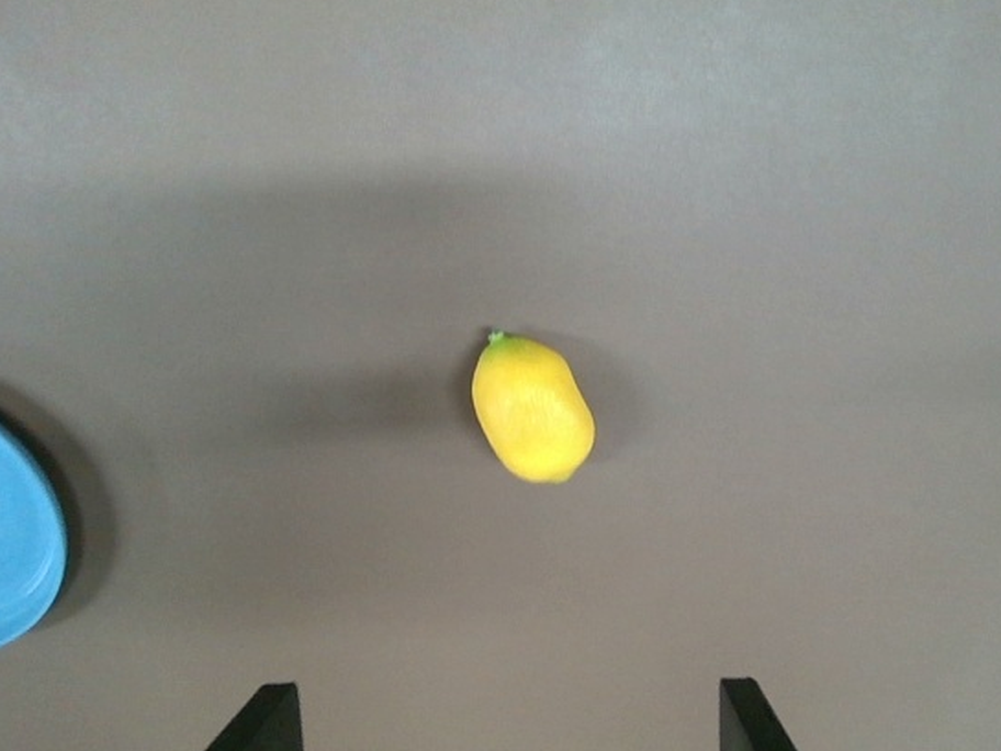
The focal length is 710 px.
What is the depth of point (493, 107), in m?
0.37
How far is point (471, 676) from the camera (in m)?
0.52
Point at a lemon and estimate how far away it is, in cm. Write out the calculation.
Location: (537, 419)
Endpoints: (494, 331), (565, 481)
Apparent span = √((565 - 494)² + (481 - 331)²) = 166 px
Real span ≈ 9.3 cm
Depth = focal length × real span / apparent span = 710 × 9.3 / 166 = 39.8 cm
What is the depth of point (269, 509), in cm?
46.1
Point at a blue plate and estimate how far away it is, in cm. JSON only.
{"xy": [17, 546], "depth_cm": 44.8}
